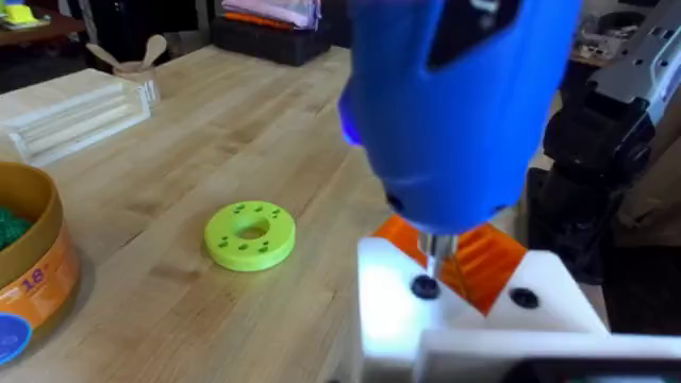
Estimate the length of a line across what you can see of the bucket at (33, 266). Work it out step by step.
Real size ≈ 12.9 cm
Edges: (40, 170), (40, 339)
Size in pixels = 339 − 170 = 169 px
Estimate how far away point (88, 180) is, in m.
0.468
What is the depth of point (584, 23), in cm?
206.4
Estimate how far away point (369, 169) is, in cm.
53.4
